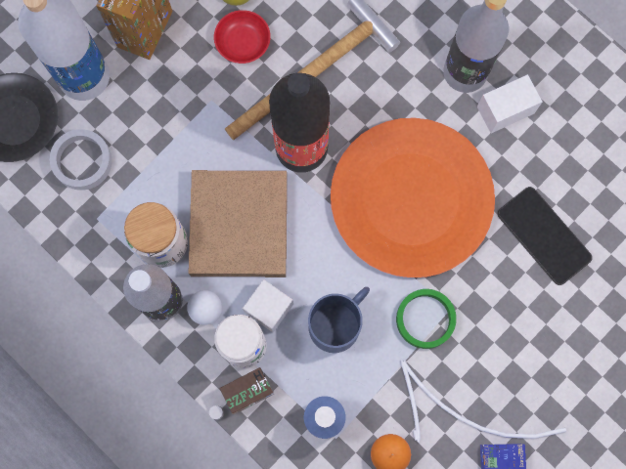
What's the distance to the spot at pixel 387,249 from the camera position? ~1.63 m.
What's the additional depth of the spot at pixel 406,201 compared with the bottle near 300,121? ~0.23 m.
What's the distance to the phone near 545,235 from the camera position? ~1.64 m.
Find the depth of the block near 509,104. ~1.62 m.
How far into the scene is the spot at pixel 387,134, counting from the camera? ~1.66 m.
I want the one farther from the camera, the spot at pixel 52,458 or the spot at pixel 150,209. The spot at pixel 52,458.
